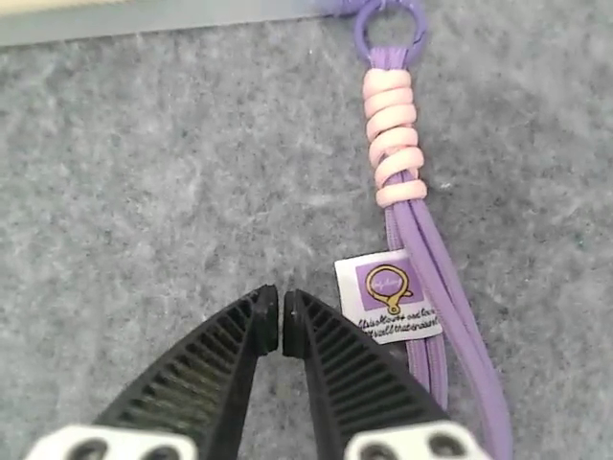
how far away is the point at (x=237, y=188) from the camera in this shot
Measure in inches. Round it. About 5 in from the camera.
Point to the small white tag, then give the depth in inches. (x=388, y=298), 5 in
